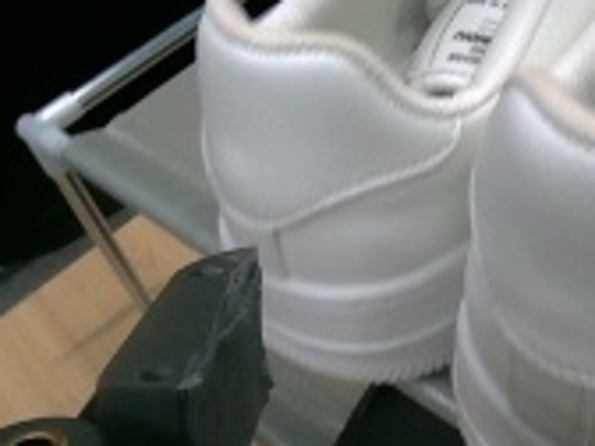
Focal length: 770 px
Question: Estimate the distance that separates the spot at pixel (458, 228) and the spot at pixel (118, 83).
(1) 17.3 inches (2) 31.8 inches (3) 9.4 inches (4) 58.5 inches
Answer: (3)

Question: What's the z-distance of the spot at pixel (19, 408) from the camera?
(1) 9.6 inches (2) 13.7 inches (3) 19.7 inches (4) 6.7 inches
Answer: (3)

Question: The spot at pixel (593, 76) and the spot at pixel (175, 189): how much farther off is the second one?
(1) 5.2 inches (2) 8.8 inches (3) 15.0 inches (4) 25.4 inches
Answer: (1)

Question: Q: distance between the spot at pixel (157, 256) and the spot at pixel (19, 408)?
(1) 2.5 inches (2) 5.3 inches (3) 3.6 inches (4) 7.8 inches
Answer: (2)

